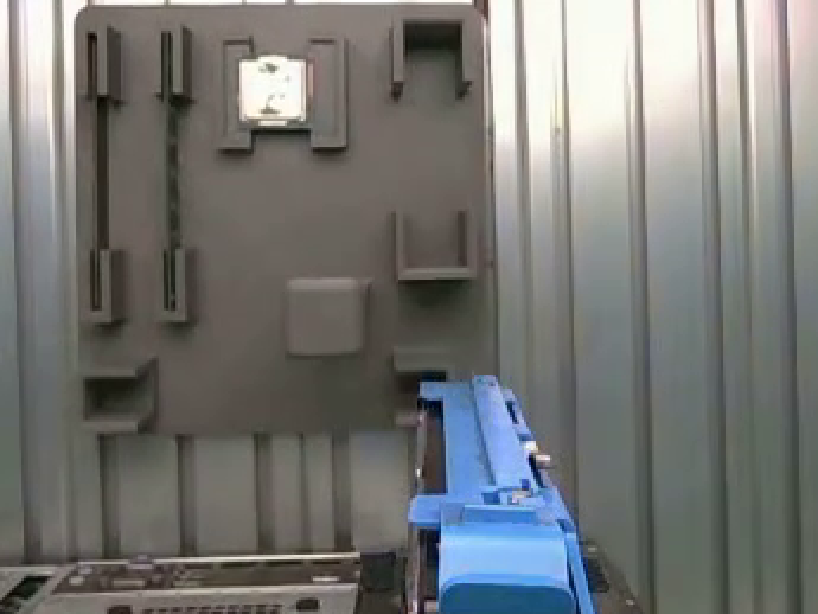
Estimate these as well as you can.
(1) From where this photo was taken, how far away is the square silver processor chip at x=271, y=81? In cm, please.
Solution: 46.4 cm
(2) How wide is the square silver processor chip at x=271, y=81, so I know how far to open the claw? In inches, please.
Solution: 1.4 in
